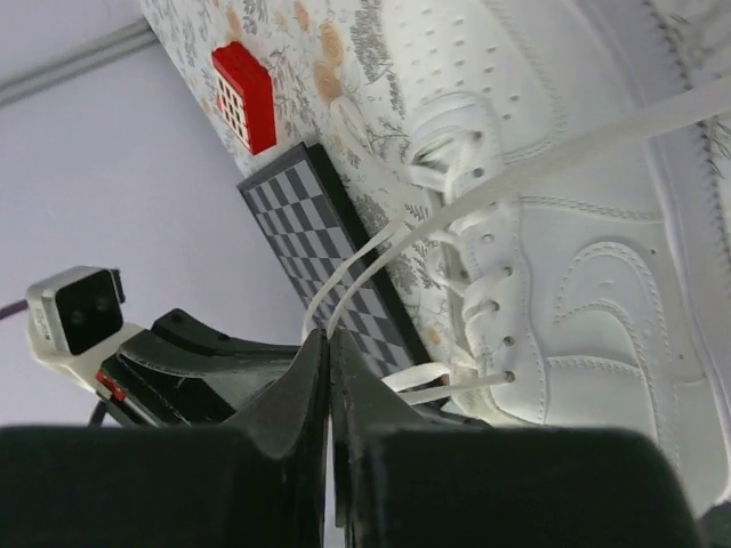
The shoe seen at (599, 263) is how far from the camera?
[a] 32.8 cm [b] 18.7 cm [c] 10.6 cm
b
The spot at pixel (725, 67) is how far from the camera?
[a] 40.6 cm [b] 26.8 cm [c] 17.6 cm [d] 11.6 cm
c
The spot at pixel (275, 87) is how far from the camera?
[a] 15.5 cm [b] 85.0 cm [c] 48.2 cm [d] 27.3 cm
c
The spot at pixel (699, 442) is how far from the camera?
[a] 19.6 cm [b] 11.7 cm [c] 4.1 cm [d] 7.0 cm
a
The spot at pixel (470, 399) is how far from the camera?
[a] 7.7 cm [b] 12.6 cm [c] 20.7 cm
c
The spot at pixel (244, 95) is how far from the camera?
[a] 17.6 cm [b] 78.8 cm [c] 29.0 cm [d] 47.8 cm
d
Which is nearer in depth, the spot at pixel (186, 41) or the spot at pixel (128, 74)?
[a] the spot at pixel (186, 41) [b] the spot at pixel (128, 74)
a
need distance the spot at pixel (128, 74) to the shoe seen at (599, 263)
[a] 9.7 cm [b] 41.6 cm [c] 86.0 cm [d] 20.1 cm
c
